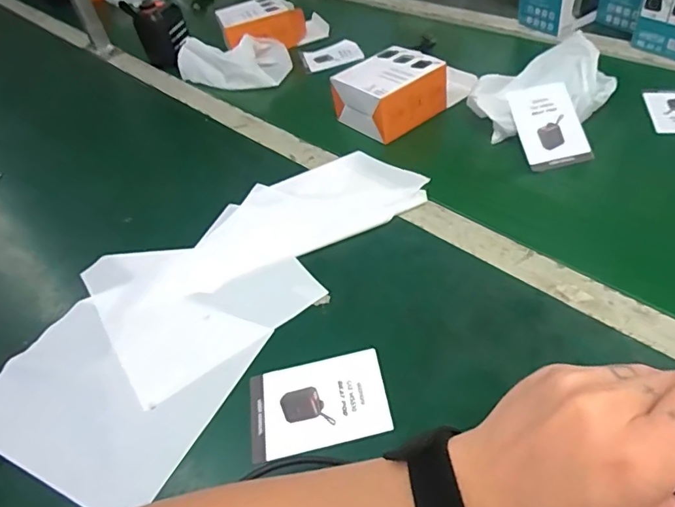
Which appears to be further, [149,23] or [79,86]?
[79,86]

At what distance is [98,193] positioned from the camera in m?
1.03

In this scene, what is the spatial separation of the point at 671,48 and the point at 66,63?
0.98 m

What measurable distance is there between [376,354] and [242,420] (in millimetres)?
111

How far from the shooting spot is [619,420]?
0.19 meters

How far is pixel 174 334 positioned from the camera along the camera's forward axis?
451mm

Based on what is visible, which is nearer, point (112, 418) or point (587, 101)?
point (112, 418)

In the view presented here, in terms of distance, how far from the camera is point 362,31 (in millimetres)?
1182

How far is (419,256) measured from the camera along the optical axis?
0.46 metres

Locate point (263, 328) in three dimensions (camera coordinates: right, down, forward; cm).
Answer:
(-6.3, 6.4, 44.1)

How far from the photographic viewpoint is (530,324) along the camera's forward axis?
0.39m

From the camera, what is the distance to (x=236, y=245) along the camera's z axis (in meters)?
0.52

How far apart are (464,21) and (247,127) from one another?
464mm

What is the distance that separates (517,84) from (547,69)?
0.04 m

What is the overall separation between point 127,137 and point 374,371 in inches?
33.08

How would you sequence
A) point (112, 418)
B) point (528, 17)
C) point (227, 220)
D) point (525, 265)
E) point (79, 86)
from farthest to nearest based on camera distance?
point (79, 86) → point (528, 17) → point (227, 220) → point (525, 265) → point (112, 418)

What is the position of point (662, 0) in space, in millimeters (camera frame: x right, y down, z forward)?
(425, -330, 627)

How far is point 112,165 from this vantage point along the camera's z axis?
1031mm

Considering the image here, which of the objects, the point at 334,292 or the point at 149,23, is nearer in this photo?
the point at 334,292

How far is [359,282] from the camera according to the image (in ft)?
1.51

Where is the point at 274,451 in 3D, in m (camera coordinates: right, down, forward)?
(-0.043, 0.137, 0.358)

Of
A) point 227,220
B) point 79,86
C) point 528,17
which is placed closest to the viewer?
point 227,220

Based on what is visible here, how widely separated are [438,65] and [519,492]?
0.53 metres
